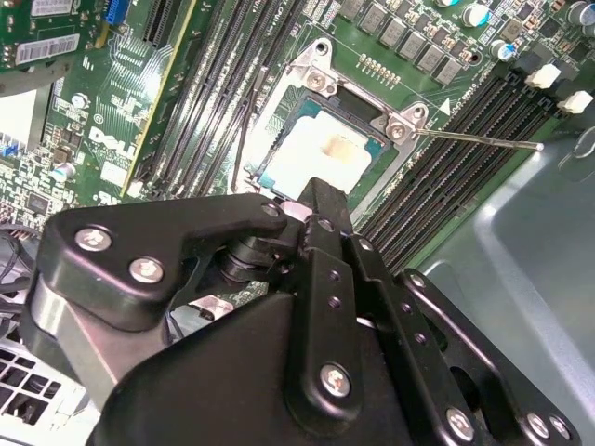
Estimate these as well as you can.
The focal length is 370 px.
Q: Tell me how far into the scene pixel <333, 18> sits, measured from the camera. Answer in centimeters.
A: About 16.1 cm from the camera.
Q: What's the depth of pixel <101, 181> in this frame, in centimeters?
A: I'd say 21.2 cm.
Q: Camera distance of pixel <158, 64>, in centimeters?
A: Roughly 17.6 cm.
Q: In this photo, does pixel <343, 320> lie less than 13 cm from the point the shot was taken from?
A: yes
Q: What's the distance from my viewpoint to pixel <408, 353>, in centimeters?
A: Depth: 8.1 cm.
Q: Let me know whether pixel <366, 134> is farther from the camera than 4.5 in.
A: yes
